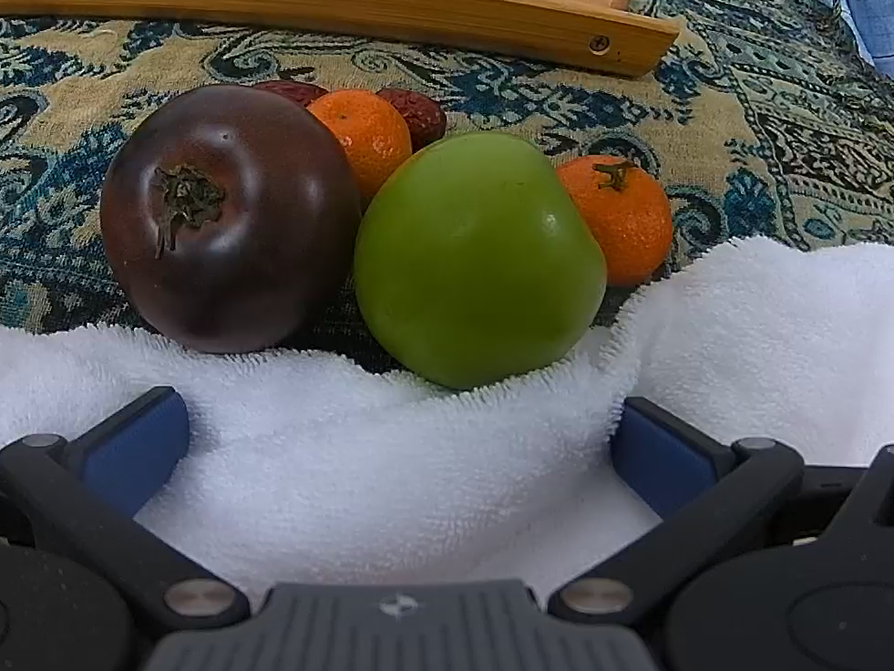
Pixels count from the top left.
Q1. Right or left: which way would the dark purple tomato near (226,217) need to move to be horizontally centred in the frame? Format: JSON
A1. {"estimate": "right"}

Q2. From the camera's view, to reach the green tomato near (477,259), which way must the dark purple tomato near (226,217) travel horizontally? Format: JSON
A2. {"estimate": "right"}

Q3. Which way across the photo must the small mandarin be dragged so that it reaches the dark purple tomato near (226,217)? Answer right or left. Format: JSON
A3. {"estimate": "left"}

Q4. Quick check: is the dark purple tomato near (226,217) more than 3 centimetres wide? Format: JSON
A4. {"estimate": true}

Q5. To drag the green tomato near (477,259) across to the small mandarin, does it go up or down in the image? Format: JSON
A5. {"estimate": "up"}

